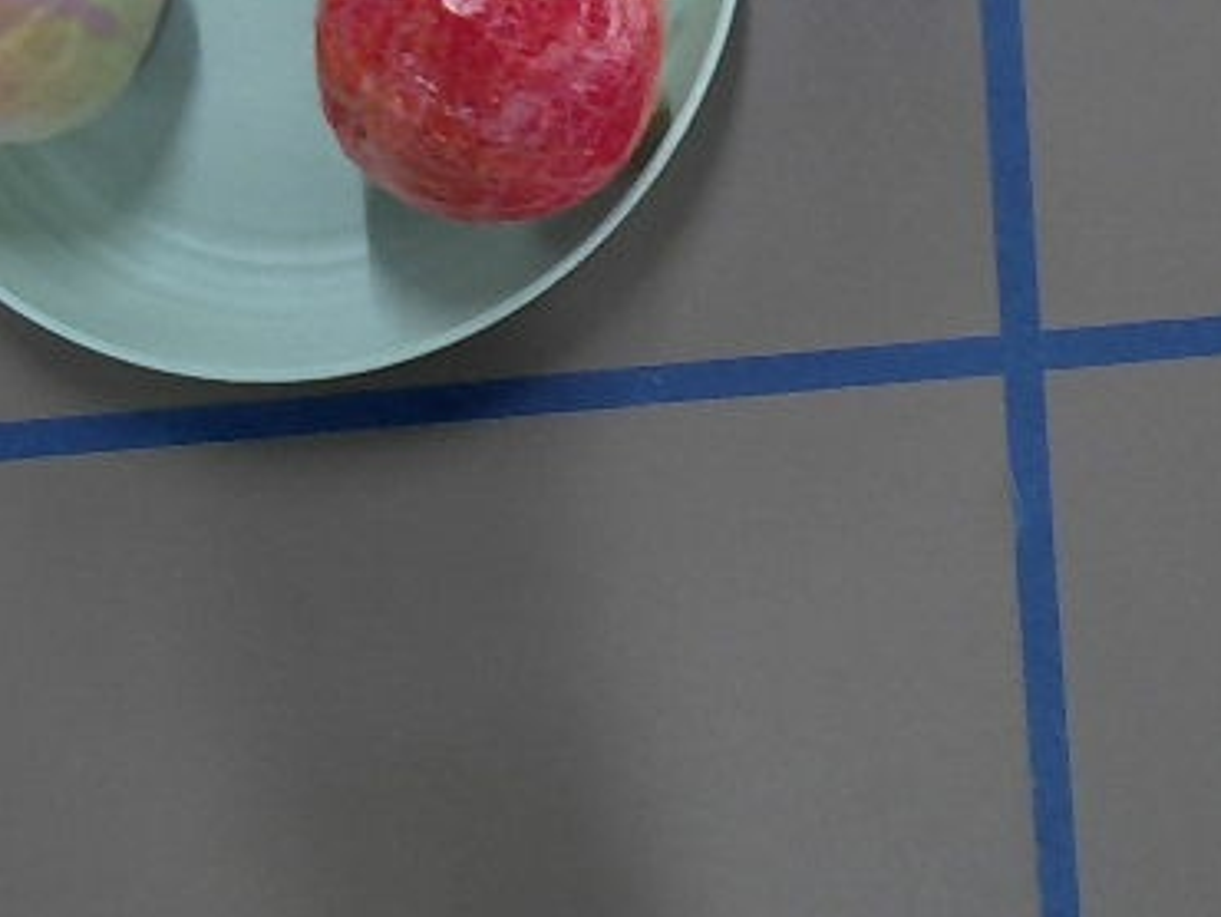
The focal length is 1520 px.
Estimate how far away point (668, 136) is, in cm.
35.7
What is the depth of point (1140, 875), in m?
0.390
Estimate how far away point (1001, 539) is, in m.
0.388
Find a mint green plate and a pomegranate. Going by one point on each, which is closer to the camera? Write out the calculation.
Mint green plate: at (202, 239), depth ≈ 38.9 cm
Pomegranate: at (493, 8), depth ≈ 31.2 cm
Comparison: 31.2 < 38.9
Closer: pomegranate
